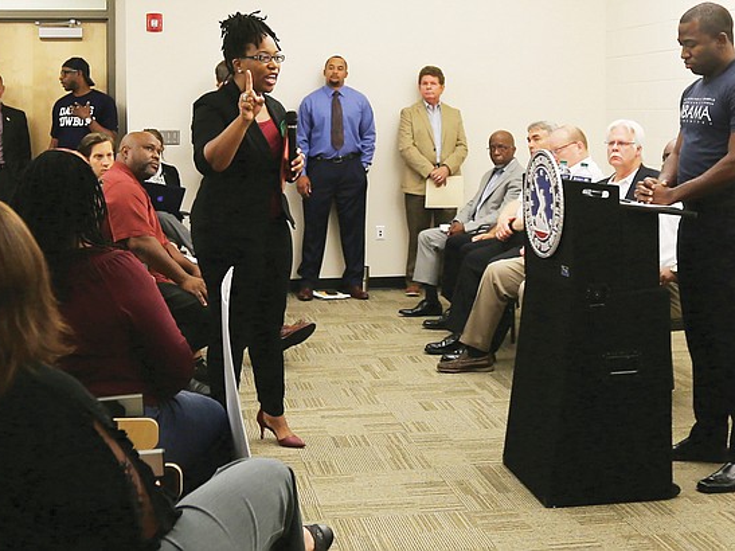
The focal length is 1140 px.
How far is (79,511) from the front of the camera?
5.59 ft

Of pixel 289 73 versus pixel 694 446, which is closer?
pixel 694 446

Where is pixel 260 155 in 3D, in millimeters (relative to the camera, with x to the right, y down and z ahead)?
(-378, -423, 4015)

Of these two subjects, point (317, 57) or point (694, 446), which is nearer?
point (694, 446)

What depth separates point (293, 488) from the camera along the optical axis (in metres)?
2.24

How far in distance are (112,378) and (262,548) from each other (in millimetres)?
814

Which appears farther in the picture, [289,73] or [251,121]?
[289,73]

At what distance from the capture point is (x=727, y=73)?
387 cm

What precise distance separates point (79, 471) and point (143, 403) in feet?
3.00

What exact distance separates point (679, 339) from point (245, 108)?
3741 millimetres

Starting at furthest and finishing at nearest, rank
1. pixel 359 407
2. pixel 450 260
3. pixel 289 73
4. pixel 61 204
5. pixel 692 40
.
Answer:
pixel 289 73, pixel 450 260, pixel 359 407, pixel 692 40, pixel 61 204

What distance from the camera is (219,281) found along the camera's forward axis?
13.5ft

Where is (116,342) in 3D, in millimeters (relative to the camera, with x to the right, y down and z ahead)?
(-594, 157, 2703)

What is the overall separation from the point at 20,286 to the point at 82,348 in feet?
3.32

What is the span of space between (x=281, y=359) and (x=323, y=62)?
4.69 m

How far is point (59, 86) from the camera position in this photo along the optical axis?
30.4ft

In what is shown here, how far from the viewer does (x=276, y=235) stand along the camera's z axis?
13.5 feet

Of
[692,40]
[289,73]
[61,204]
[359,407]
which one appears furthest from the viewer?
[289,73]

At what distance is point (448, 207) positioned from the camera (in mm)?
8534

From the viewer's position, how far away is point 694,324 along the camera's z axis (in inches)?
159

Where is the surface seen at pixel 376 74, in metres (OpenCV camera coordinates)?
(0.07, -1.53, 8.68)

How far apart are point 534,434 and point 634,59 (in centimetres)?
511

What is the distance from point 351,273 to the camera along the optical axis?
8548mm
